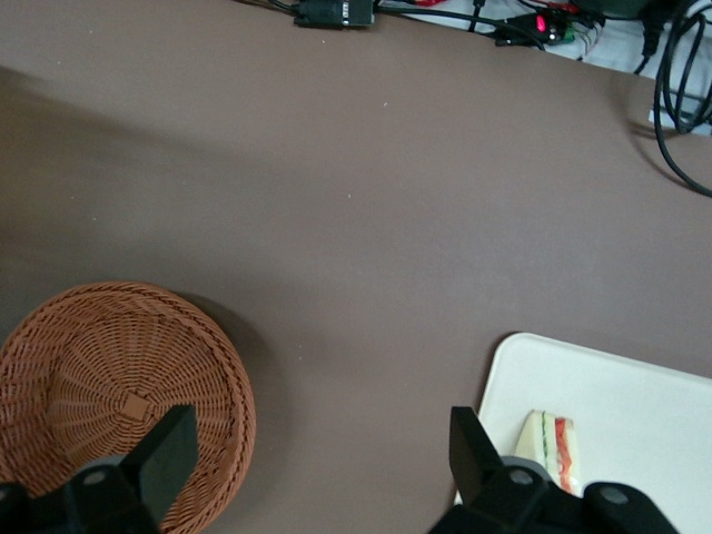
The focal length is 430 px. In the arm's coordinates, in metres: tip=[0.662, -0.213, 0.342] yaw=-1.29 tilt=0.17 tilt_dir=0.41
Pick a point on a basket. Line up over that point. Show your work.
Basket: at (101, 379)
Going straight down, the gripper lands at: (353, 319)
Gap right in the picture: about -0.291 m
Gap up in the picture: about -0.066 m
Picture right, in the arm's axes = (cos(yaw), sin(yaw)) = (cos(-1.29), sin(-1.29)) = (0.277, -0.961)
Picture up, in the arm's axes = (-sin(yaw), cos(yaw)) = (0.961, 0.277)
Move = gap right * picture right + gap up * picture up = -0.291 * (0.277, -0.961) + (-0.066) * (0.961, 0.277) = (-0.144, 0.261) m
Target = tip + move = (0.662, -0.213) + (-0.144, 0.261) = (0.518, 0.048) m
Distance to move = sqrt((-0.144)^2 + 0.261^2) = 0.298 m
Lined up before moving (within 0.02 m)? 0.298 >= 0.02, so no
